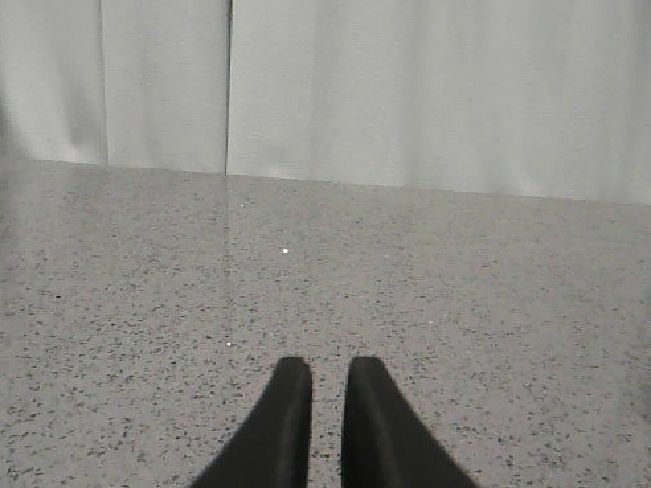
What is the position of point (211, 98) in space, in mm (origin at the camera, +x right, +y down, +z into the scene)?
(-111, -141, 627)

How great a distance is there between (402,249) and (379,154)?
17.7cm

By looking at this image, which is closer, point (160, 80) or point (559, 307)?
point (559, 307)

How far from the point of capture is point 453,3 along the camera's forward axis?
585mm

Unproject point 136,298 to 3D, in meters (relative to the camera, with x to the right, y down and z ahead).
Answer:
(-0.110, 0.032, 0.386)

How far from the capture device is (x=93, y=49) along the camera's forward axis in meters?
0.624

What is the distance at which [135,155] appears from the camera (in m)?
0.658

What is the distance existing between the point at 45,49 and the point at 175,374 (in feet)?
1.477

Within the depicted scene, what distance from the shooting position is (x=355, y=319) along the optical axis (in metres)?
0.375

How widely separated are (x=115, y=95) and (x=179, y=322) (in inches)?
14.10

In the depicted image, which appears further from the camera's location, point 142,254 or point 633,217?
point 633,217

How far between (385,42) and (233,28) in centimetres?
14.2

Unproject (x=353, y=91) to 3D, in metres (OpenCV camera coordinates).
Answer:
(0.027, -0.145, 0.614)

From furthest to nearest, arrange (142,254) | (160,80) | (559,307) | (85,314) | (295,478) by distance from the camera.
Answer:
(160,80)
(142,254)
(559,307)
(85,314)
(295,478)

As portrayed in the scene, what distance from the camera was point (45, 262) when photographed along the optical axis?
1.407 feet

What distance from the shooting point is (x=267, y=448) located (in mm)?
83

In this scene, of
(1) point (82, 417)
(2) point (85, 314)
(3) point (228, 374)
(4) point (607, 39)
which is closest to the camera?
(1) point (82, 417)

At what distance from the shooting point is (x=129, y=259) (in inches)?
17.32

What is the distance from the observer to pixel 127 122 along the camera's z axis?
0.647m

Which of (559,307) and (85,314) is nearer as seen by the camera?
(85,314)

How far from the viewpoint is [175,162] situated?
655mm

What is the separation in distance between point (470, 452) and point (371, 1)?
1.440 ft

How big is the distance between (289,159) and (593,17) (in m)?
0.306
